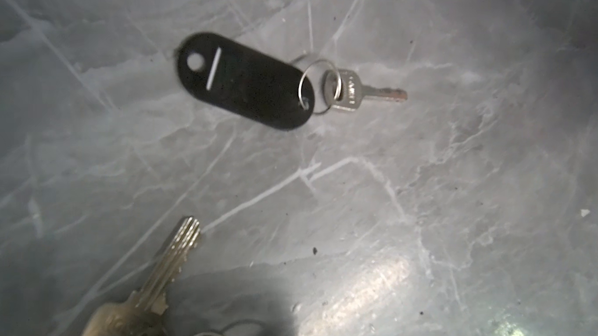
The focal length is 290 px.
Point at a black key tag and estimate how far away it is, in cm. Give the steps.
Position in the image: (229, 75)
Opposite edges: (177, 54), (312, 110)
Size in the image = sqrt((312 - 177)^2 + (110 - 54)^2) = 146 px
Actual size ≈ 4.9 cm
Distance = focal length * actual size / size in the image = 290 * 4.9 / 146 = 9.7 cm
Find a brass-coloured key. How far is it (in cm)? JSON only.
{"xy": [120, 322], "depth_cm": 9.5}
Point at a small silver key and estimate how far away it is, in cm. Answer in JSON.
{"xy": [354, 91], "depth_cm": 11.2}
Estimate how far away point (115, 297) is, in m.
0.096
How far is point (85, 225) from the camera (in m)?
0.094
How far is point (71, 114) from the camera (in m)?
0.092
